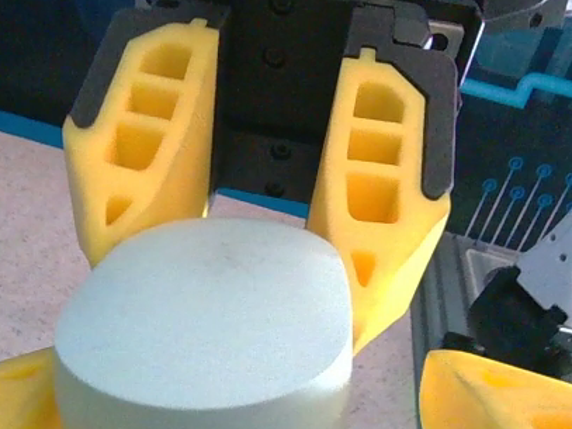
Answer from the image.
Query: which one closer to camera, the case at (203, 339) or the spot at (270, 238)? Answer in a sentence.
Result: Between the case at (203, 339) and the spot at (270, 238), the lens is nearest to the case at (203, 339).
